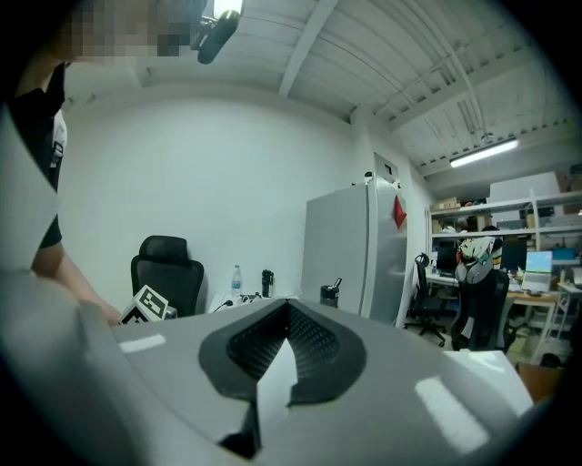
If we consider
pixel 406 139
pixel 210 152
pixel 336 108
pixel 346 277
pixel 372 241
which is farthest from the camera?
pixel 406 139

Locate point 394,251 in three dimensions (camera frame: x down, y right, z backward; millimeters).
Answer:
(109, 554, -626)

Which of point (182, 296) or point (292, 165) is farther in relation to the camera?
point (292, 165)

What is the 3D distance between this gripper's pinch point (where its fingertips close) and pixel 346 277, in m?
0.643

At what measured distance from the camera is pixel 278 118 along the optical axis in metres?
1.095

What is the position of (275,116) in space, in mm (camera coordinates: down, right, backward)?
(-1108, -139, -1087)

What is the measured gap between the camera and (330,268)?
75.4 centimetres

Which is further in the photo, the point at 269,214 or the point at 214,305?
the point at 269,214

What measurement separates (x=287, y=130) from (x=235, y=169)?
2.084 ft

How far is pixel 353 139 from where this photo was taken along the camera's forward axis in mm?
1390

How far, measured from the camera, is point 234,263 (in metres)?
0.925

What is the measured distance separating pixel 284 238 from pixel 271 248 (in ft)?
0.426

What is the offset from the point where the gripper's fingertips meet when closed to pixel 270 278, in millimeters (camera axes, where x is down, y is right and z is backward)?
(281, -135, -836)

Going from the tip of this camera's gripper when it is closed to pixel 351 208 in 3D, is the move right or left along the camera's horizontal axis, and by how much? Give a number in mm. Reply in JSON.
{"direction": "right", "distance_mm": 322}

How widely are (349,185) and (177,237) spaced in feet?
5.108

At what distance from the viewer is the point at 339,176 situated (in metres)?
1.277

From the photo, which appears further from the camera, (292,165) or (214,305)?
(292,165)

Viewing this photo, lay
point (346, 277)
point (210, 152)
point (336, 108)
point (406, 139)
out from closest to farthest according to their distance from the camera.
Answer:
point (346, 277), point (210, 152), point (336, 108), point (406, 139)

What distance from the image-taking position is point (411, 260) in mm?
1356

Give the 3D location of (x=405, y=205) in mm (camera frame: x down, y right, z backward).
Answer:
(-182, 804, -789)

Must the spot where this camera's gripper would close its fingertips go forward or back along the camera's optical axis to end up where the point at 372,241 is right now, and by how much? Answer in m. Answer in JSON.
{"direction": "forward", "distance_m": 0.447}

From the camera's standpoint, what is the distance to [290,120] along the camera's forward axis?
3.727ft

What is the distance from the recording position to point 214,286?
868 millimetres

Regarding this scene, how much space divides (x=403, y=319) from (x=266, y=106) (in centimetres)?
296.4

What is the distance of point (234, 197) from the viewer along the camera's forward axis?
0.947m

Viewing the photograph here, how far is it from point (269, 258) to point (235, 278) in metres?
0.284

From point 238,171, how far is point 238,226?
0.421m
